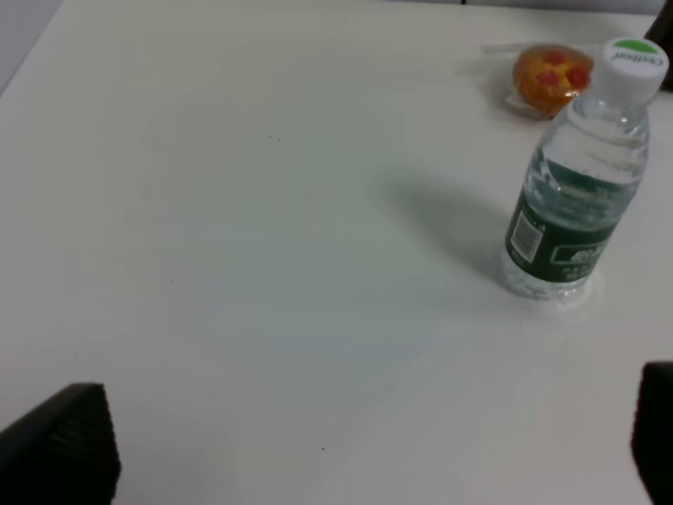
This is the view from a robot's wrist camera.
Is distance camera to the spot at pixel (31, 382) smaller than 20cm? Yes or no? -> No.
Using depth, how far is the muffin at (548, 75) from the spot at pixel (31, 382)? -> Roughly 42.8cm.
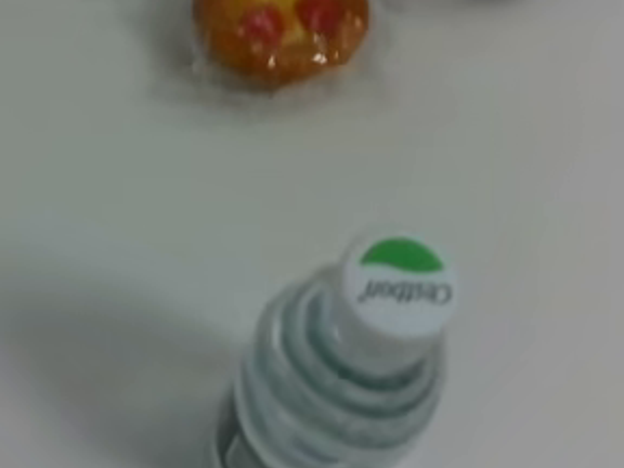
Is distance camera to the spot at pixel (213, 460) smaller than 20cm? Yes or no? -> No.
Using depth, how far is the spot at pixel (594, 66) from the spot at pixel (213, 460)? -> Roughly 24.3cm.
